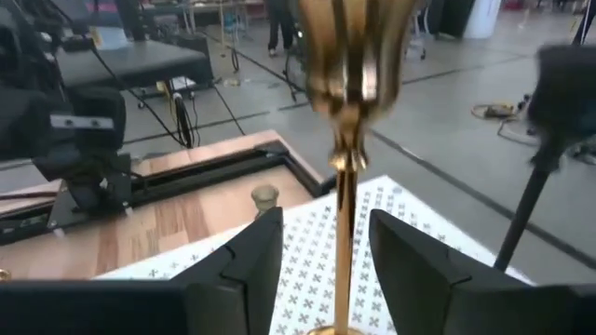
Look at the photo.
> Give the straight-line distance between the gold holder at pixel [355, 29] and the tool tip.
~2.6 inches
